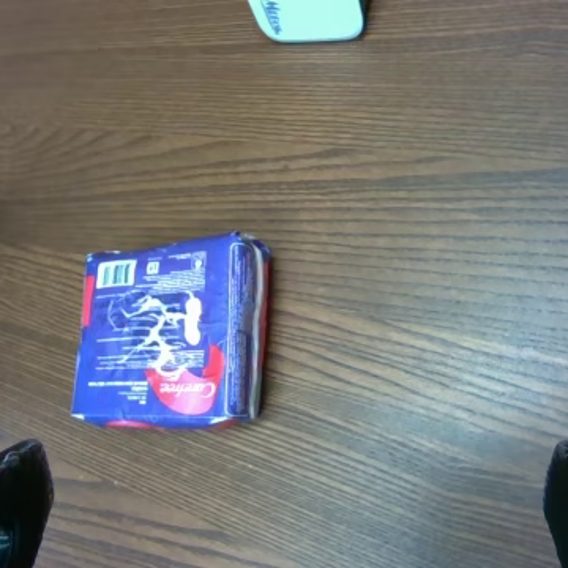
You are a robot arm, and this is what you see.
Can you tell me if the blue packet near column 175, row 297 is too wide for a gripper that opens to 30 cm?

No

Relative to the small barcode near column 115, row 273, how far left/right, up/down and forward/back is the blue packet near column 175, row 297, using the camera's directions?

Right: 4.7 cm, then down: 1.6 cm, then back: 2.4 cm

